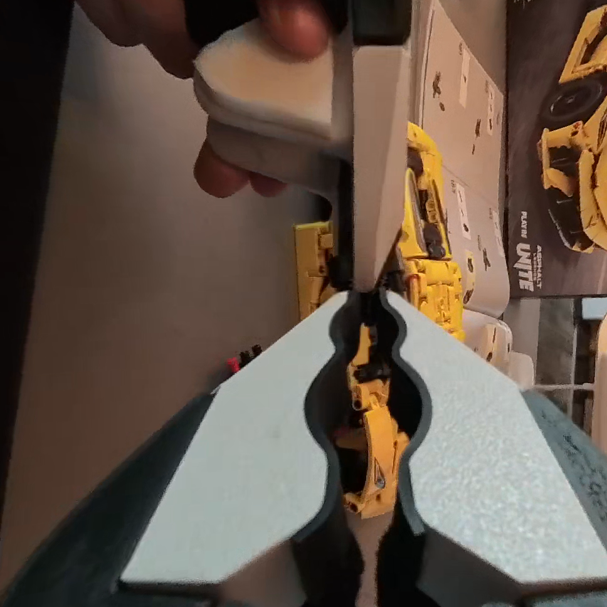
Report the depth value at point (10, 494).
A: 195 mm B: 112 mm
A
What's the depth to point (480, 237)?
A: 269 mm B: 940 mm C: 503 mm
C
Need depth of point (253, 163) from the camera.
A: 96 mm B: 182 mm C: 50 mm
B
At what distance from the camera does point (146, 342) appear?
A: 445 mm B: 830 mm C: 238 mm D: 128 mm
C
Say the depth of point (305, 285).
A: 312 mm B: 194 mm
A
